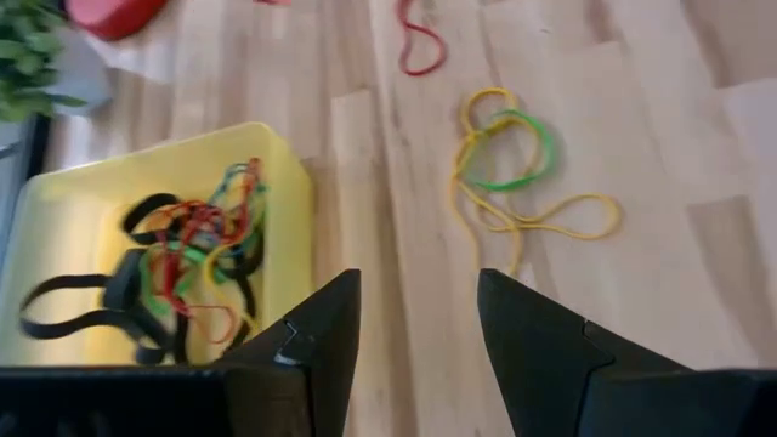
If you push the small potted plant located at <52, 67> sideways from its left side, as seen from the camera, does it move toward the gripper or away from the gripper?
toward the gripper

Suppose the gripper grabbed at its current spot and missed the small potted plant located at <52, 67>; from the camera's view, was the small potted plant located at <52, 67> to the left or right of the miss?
left

